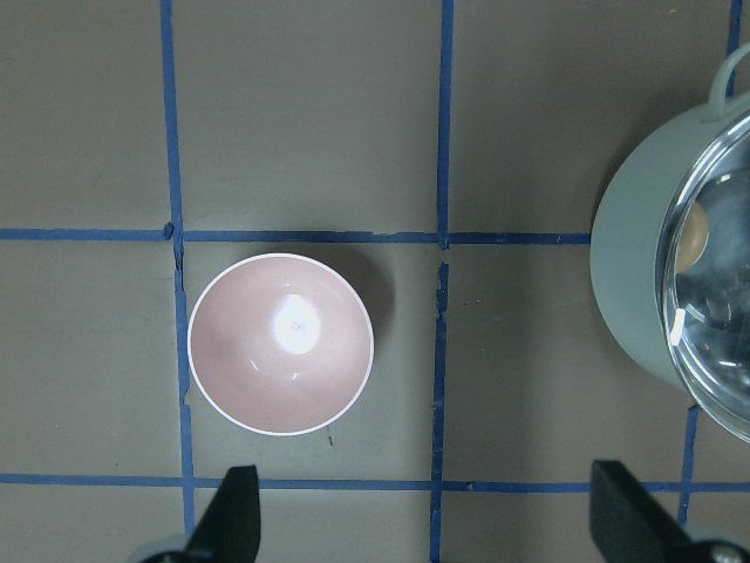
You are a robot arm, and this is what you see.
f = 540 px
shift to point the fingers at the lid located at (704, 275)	25.6 cm to the right and 3.4 cm up.
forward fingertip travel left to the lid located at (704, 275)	28.9 cm.
